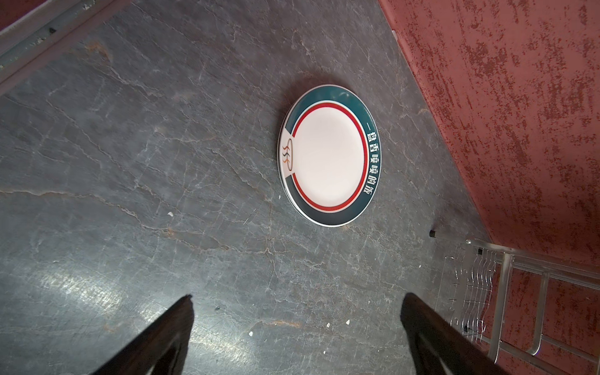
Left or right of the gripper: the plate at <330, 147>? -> right
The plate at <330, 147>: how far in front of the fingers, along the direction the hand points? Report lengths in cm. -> 27
